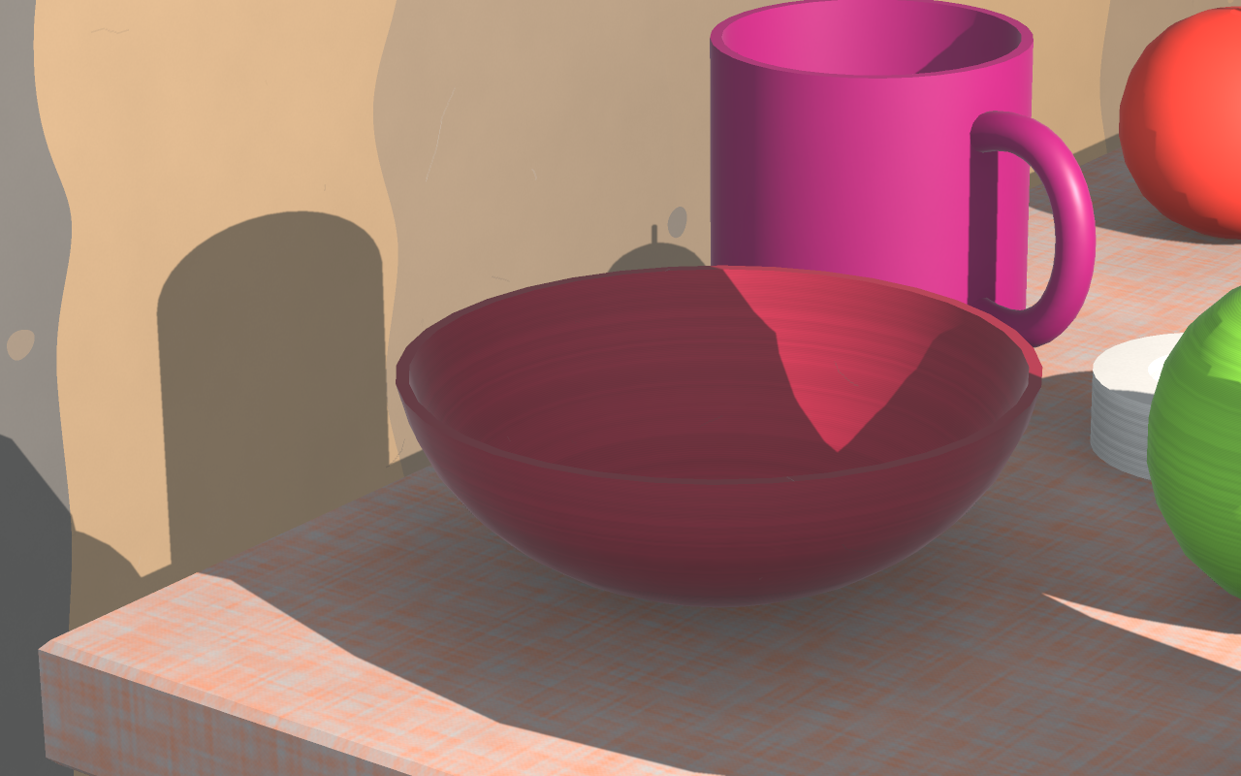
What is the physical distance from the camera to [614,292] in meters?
0.887

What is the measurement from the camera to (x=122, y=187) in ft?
3.699

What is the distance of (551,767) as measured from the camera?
736 mm

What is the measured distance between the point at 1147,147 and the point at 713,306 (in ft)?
0.650

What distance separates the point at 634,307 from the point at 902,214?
74 millimetres

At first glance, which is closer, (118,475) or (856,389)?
(856,389)

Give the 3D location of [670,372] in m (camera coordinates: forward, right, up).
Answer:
(0.888, 0.012, 0.004)

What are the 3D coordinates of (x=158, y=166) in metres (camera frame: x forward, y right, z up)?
(1.138, -0.143, 0.069)

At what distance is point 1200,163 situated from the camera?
1.025 meters

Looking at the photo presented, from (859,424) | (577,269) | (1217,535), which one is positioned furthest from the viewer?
(577,269)

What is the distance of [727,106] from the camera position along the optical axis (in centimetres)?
92.5

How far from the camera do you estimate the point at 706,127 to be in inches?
54.10

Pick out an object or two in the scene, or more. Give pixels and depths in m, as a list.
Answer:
- mug [893, 153]: 0.905 m

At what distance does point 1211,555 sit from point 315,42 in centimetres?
48.4

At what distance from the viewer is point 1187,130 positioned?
102.4cm

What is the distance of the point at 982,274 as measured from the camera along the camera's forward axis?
926mm

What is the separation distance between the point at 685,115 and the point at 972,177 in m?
0.455

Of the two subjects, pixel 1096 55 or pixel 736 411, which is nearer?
pixel 736 411
